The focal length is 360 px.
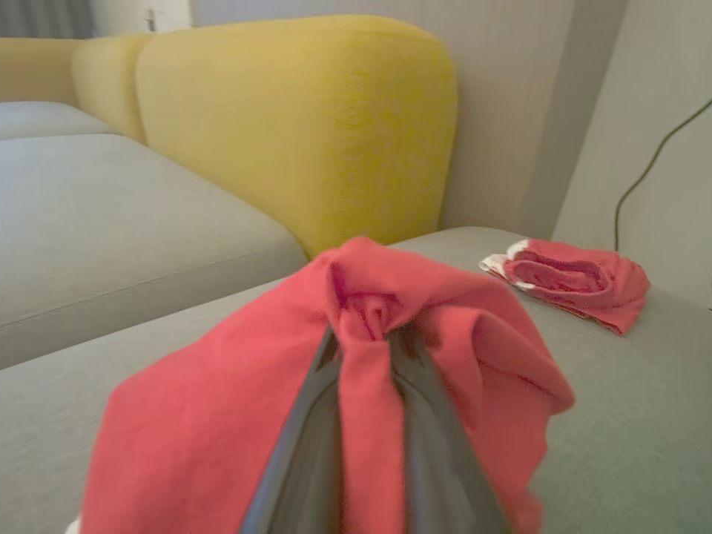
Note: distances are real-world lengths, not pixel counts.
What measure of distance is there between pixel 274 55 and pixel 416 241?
1.380ft

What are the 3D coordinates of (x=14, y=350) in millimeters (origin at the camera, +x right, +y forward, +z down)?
(-380, 396, 93)

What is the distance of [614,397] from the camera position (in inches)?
11.13

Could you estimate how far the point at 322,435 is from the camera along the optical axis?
0.064m

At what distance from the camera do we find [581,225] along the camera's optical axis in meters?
0.780

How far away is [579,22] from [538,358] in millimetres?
703

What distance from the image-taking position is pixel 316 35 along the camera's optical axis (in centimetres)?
60.0

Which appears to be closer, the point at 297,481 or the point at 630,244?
the point at 297,481

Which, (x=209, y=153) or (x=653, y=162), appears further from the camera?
(x=209, y=153)

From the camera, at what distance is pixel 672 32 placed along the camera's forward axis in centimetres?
56.7

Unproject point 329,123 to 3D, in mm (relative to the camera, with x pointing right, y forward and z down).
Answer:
(-41, 584, -227)

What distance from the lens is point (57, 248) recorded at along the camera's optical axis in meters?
0.492

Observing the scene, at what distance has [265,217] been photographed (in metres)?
0.703

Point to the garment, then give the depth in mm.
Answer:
(369,312), 84 mm

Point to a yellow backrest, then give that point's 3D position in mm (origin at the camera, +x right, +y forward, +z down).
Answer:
(296, 118), at (-102, 635, -255)

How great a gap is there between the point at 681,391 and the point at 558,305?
0.438 feet

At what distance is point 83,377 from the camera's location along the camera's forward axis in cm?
27.7

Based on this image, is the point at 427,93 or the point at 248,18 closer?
the point at 427,93

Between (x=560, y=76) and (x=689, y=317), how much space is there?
43.4 centimetres
